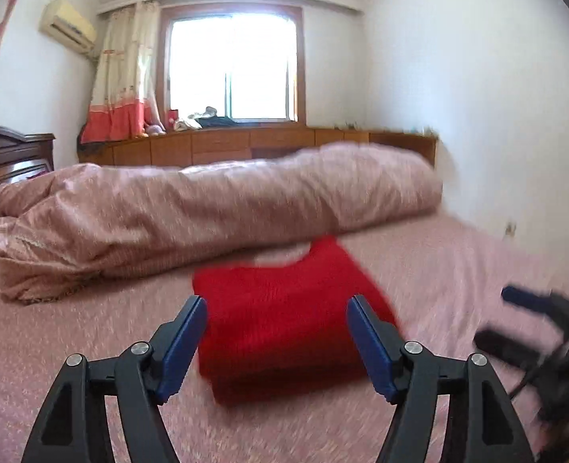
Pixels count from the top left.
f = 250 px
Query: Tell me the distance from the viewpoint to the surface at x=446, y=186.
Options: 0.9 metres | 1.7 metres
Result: 1.7 metres
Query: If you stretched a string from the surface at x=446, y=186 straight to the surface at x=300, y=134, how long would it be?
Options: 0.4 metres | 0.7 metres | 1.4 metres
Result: 1.4 metres
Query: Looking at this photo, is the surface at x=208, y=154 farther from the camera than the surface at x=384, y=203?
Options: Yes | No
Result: Yes
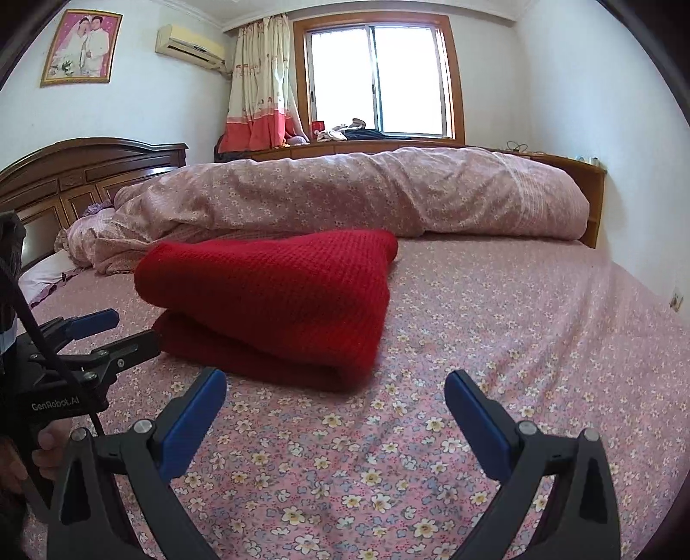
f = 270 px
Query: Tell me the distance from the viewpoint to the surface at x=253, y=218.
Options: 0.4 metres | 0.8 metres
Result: 0.4 metres
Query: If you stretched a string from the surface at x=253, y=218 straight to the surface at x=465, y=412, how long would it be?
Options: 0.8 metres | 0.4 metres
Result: 0.4 metres
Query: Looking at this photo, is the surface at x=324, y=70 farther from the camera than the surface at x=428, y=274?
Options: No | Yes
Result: Yes
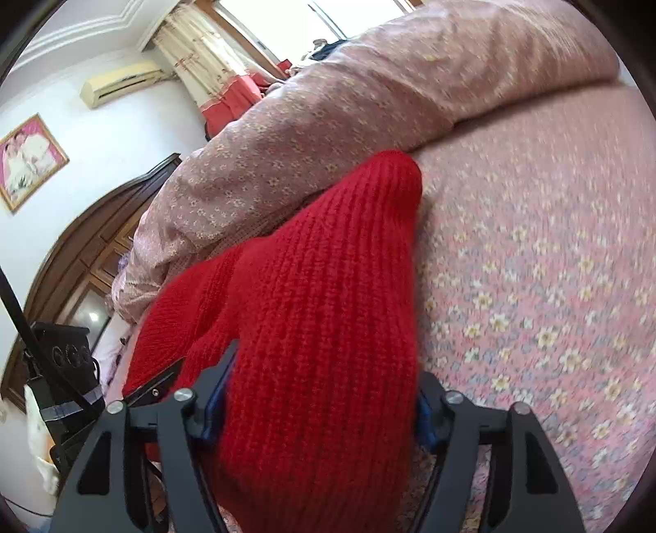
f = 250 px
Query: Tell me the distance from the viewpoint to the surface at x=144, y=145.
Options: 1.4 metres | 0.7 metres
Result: 1.4 metres
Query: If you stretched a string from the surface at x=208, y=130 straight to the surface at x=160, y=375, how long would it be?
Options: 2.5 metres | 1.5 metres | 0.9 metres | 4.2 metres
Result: 2.5 metres
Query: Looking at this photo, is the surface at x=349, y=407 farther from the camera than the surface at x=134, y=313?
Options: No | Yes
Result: No
